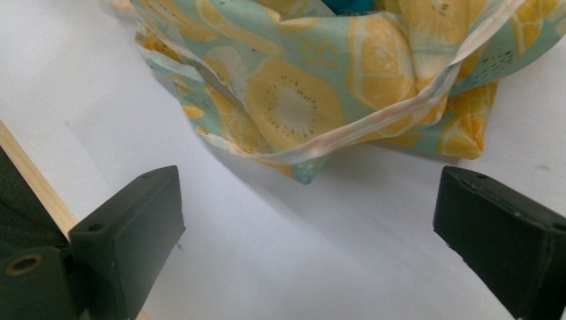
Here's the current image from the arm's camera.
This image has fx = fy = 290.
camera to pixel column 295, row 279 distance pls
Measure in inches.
roughly 6.3 inches
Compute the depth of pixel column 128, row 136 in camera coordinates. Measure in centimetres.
roughly 20.0 centimetres
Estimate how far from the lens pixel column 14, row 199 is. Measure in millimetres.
roughly 328 millimetres
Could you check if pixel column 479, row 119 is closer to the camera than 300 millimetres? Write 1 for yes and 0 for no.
1
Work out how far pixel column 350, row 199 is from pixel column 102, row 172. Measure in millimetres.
roughly 166 millimetres
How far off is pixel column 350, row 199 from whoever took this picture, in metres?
roughly 0.164 metres
